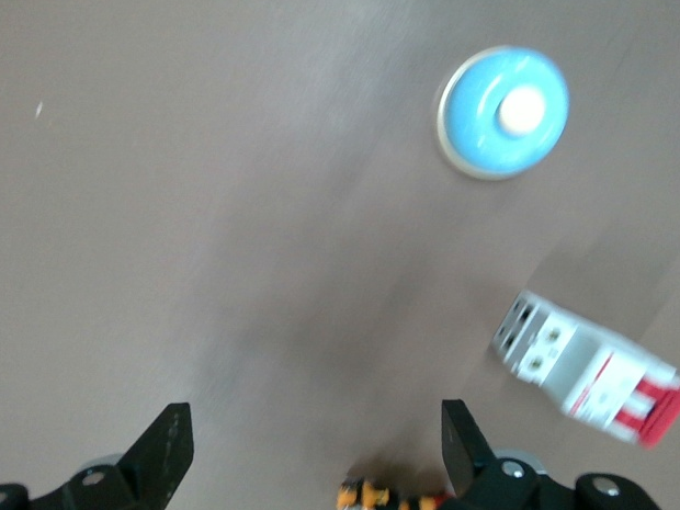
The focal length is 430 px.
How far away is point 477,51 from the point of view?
0.22 metres

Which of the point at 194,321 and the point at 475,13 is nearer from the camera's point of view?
the point at 475,13

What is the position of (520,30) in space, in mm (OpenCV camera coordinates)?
(95, -118, 220)

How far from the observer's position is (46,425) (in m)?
0.28

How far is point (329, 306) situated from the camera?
0.839 ft

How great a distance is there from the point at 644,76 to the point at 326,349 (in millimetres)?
234

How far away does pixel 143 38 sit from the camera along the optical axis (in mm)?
223

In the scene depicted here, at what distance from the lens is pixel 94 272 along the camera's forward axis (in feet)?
0.83

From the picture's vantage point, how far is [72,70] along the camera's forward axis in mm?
227

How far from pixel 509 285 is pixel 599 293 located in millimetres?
55

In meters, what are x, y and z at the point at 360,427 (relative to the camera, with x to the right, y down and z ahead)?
(0.013, 0.112, 0.274)

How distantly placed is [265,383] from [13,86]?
219 mm

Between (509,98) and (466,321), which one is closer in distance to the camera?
(509,98)

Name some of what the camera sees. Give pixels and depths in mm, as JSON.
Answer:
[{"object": "circuit breaker", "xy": [588, 369], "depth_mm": 198}, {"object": "blue bell", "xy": [502, 110], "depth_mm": 194}, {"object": "orange push-button", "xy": [386, 499], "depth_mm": 267}]

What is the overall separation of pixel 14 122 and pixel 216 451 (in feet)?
0.76

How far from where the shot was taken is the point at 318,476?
283mm

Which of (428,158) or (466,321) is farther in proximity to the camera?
(466,321)

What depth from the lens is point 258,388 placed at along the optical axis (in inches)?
10.59
